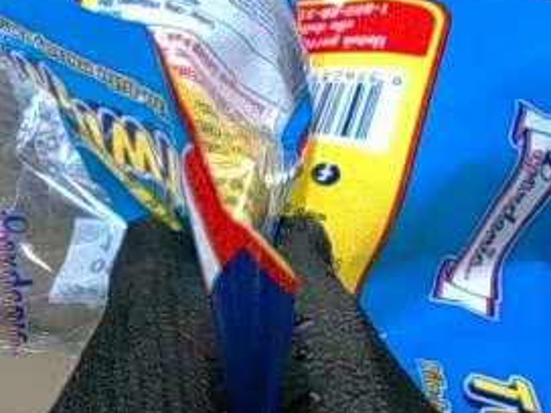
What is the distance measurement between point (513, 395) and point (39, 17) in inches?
3.15

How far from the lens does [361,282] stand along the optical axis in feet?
0.398

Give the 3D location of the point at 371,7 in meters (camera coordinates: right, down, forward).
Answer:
(0.015, -0.032, 0.132)

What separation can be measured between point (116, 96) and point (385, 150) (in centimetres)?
4.5

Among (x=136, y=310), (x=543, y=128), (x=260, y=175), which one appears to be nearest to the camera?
(x=136, y=310)

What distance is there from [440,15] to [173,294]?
3.03 inches

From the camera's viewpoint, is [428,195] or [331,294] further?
[428,195]

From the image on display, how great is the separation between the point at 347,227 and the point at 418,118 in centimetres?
2.0

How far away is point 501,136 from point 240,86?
45 mm

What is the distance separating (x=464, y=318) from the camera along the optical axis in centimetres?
12.4

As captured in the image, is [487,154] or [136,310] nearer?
[136,310]

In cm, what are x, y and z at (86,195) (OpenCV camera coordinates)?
(-2.6, -0.2, 11.0)

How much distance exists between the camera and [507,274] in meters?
0.129

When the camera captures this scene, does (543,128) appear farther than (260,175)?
Yes

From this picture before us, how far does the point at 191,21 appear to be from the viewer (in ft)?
0.335

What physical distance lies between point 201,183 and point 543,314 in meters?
0.065

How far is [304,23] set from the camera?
13.1 centimetres

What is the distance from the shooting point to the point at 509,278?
0.421 feet

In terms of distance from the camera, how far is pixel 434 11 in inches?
5.18

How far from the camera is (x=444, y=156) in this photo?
0.410 ft

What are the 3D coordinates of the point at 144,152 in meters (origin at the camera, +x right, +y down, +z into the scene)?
(-0.016, -0.007, 0.098)

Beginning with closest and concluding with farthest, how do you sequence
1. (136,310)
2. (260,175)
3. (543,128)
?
1. (136,310)
2. (260,175)
3. (543,128)

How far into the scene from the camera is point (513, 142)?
12.7 centimetres
